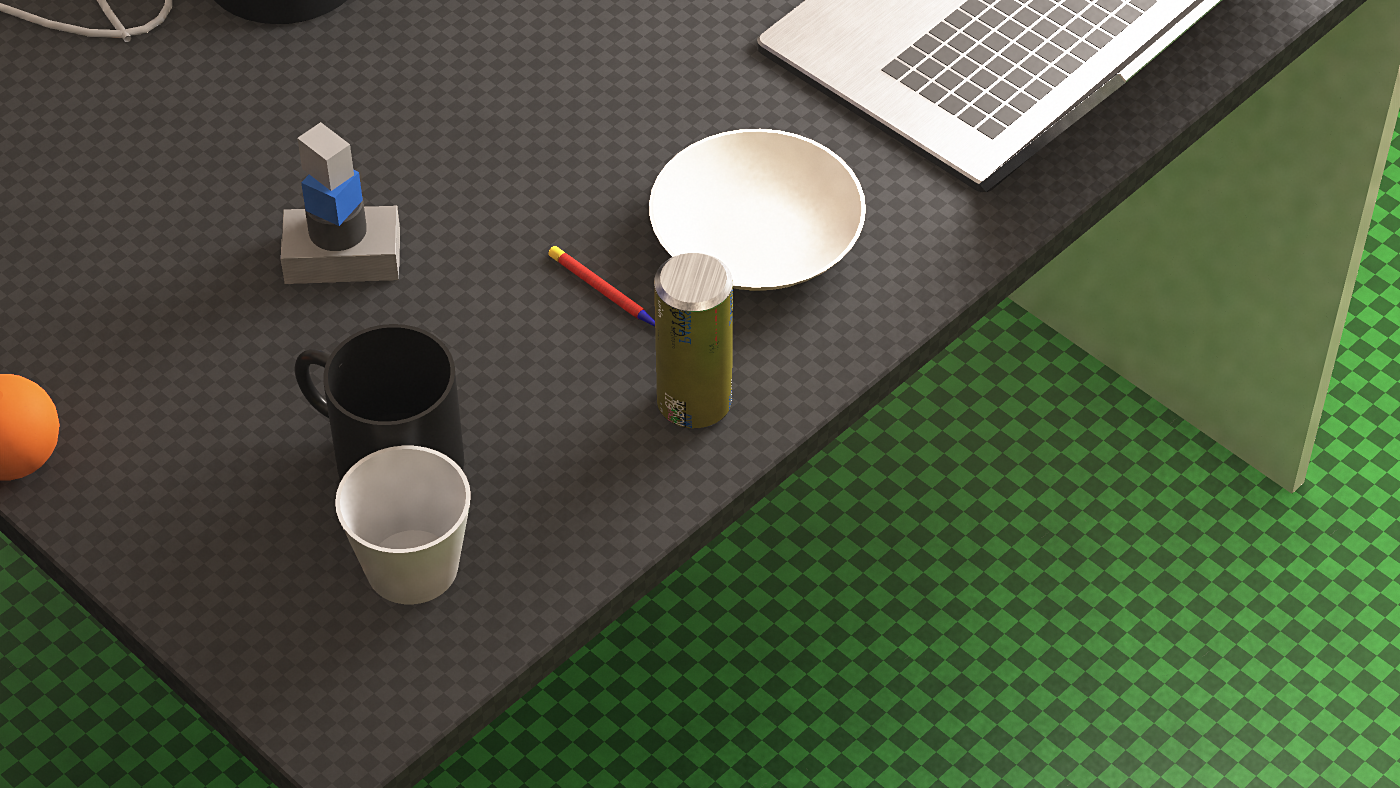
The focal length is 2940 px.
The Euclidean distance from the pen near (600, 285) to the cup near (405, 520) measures 0.25m.
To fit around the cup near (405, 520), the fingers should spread 0.09m.
